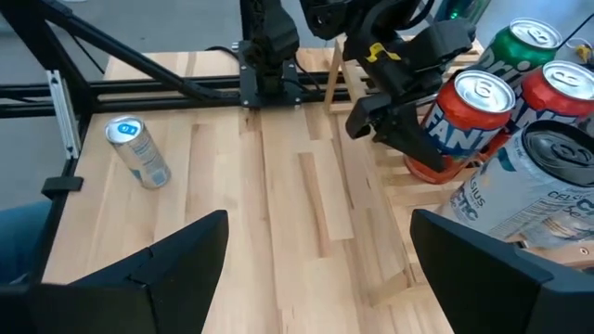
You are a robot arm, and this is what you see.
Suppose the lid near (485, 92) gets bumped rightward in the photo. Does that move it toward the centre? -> No
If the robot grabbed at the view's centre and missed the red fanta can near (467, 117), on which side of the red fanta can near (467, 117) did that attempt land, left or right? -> Left
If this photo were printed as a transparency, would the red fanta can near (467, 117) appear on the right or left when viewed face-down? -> Left
